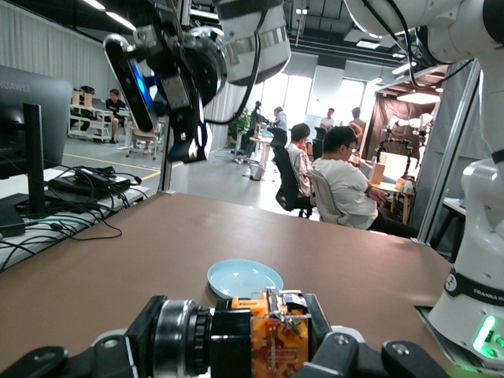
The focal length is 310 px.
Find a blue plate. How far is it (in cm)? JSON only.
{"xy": [240, 279], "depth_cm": 76.7}
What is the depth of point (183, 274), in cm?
75.6
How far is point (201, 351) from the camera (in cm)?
12.6
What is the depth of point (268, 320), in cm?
12.9
